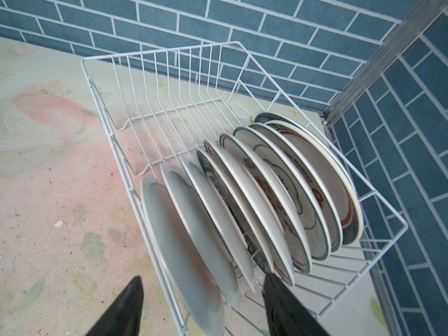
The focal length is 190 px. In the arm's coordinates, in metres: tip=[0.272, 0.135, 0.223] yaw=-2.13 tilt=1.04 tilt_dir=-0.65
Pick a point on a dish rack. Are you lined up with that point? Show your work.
Dish rack: pixel (162, 120)
Where the gripper would land if it went straight down: (176, 297)
Error right in the picture ≈ -0.052 m
Error up in the picture ≈ 0.325 m
Picture right, in the arm's axes = (cos(yaw), sin(yaw)) = (cos(-2.13), sin(-2.13)) = (-0.531, -0.848)
Picture up, in the arm's axes = (-sin(yaw), cos(yaw)) = (0.848, -0.531)
Move = error right * picture right + error up * picture up = -0.052 * (-0.531, -0.848) + 0.325 * (0.848, -0.531) = (0.303, -0.128) m
New position = tip + move = (0.272, 0.135) + (0.303, -0.128) = (0.575, 0.007) m
Distance to move = sqrt(0.303^2 + (-0.128)^2) = 0.329 m
Lined up (within 0.02 m)? 0.329 >= 0.02, so no
